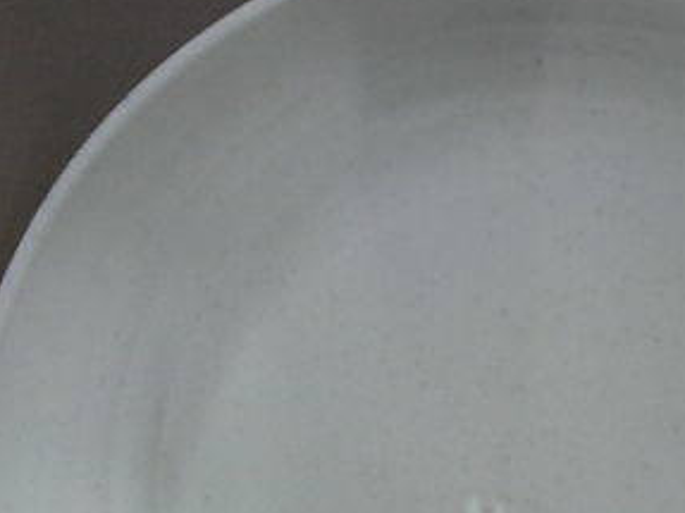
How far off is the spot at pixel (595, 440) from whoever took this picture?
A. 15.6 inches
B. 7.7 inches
B.
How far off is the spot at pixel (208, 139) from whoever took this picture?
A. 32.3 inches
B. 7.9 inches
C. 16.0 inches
B.
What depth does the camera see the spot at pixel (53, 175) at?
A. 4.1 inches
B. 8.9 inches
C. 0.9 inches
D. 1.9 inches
B.
